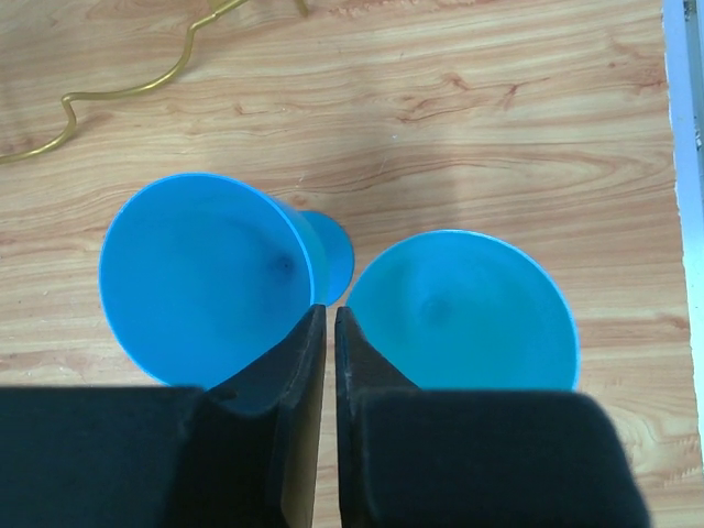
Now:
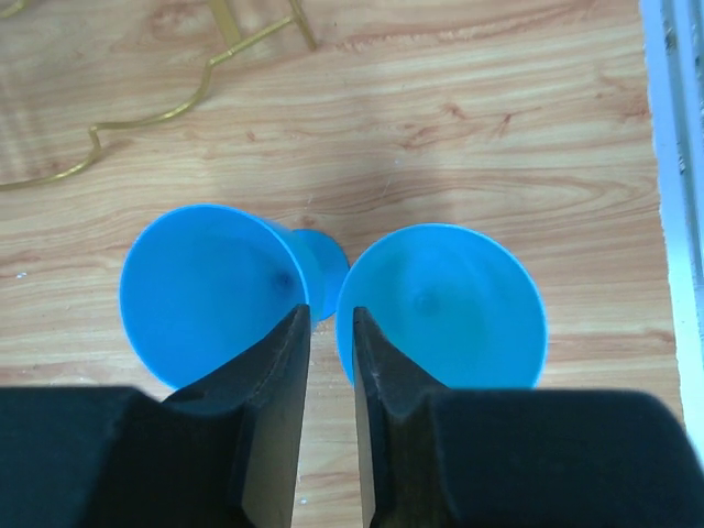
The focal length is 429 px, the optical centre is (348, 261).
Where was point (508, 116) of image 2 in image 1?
[514, 86]
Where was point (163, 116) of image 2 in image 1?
[144, 87]
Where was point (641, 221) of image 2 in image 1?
[655, 200]
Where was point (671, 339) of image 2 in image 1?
[685, 325]
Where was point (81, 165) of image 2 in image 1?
[57, 141]
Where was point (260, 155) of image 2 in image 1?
[248, 130]
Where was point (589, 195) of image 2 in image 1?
[599, 172]
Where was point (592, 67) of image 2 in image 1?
[605, 34]
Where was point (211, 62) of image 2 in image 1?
[193, 25]
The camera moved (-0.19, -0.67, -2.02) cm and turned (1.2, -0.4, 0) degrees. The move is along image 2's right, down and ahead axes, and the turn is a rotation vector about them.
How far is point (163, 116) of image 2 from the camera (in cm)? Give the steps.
Match in image 1: (144, 87)
Lens distortion: small
With the camera's turn undone = (144, 87) rotated by (-1.2, 0.4, 0) degrees = (149, 98)
Shift in y = 98 − 116 = -18 px
Pixels from centre = 98 − 261 = -163 px
Depth = (focal length × move down − pixels from centre × move ahead) ÷ shift = (429 × (-0.67) − (-163) × (-2.02)) ÷ (-18) = (-287.43 − 329.26) ÷ (-18) = -616.69 ÷ (-18) = 34.3 cm
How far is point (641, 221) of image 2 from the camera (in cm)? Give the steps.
Match in image 1: (655, 200)
Lens distortion: small
With the camera's turn undone = (655, 200) rotated by (-1.2, 0.4, 0) degrees = (659, 209)
Shift in x = 659 − 641 = 18 px
Pixels from centre = 659 − 348 = 311 px
Depth = (focal length × move right − pixels from centre × move ahead) ÷ shift = (429 × (-0.19) − 311 × (-2.02)) ÷ 18 = (-81.51 − (-628.22)) ÷ 18 = 546.71 ÷ 18 = 30.4 cm
